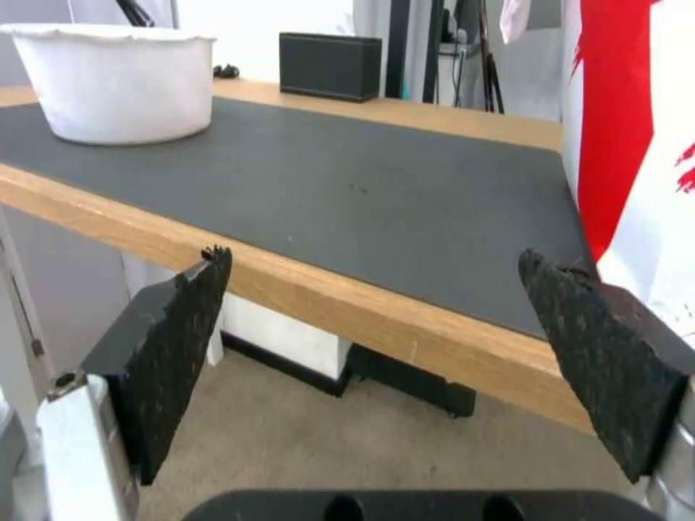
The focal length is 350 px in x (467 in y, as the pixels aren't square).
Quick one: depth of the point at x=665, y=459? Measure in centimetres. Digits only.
7.5
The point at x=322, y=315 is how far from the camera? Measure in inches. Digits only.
10.3
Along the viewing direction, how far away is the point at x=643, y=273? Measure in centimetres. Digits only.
19.4
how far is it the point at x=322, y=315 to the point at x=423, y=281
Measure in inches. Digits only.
3.0
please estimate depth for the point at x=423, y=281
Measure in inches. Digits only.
10.3
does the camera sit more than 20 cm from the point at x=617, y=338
no
